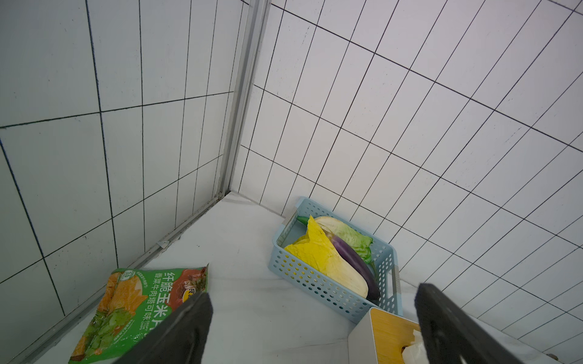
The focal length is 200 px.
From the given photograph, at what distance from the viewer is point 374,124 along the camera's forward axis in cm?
48.0

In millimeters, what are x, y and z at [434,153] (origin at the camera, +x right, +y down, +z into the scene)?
(308, -64, 476)

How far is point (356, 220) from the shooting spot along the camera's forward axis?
1.928ft

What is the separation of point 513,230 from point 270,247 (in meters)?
0.60

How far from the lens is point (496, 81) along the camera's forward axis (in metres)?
0.40

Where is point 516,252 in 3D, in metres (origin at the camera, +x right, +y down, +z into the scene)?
(0.545, 0.165, 0.518)

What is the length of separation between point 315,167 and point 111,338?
46.4 cm

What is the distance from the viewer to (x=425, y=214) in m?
0.54

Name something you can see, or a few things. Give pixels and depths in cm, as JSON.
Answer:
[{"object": "green snack bag", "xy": [139, 302], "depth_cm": 30.1}]

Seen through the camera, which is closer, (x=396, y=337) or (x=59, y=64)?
(x=59, y=64)

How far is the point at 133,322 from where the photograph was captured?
0.28 m

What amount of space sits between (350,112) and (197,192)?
1.408 feet

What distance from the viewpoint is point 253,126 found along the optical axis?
545 mm

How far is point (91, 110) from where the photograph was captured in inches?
9.32

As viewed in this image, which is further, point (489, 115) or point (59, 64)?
point (489, 115)

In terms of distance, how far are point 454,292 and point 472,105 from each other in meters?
0.50

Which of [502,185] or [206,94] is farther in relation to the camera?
[502,185]

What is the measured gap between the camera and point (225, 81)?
447mm
